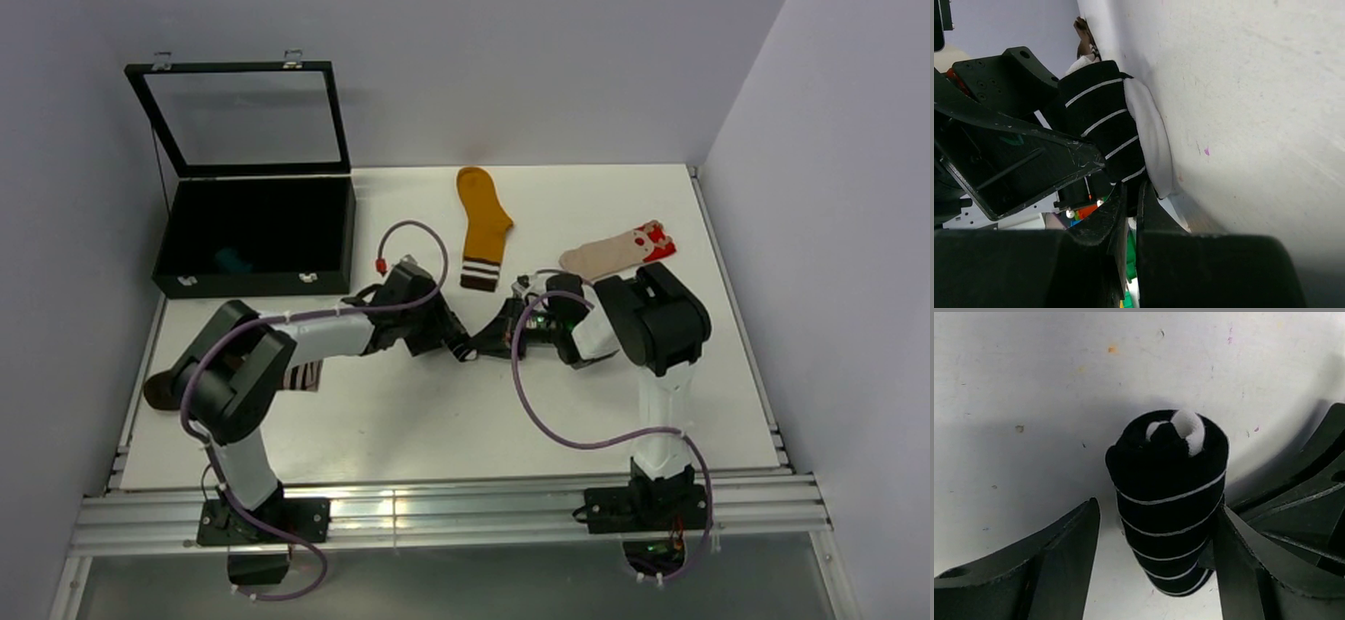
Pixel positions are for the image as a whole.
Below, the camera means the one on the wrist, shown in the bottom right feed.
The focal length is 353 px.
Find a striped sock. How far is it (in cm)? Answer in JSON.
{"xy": [1170, 502], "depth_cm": 12.2}
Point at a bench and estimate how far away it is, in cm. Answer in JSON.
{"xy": [1016, 340], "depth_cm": 11.0}
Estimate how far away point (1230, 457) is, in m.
0.191
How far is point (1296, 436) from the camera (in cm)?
21.8
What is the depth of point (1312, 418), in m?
0.220
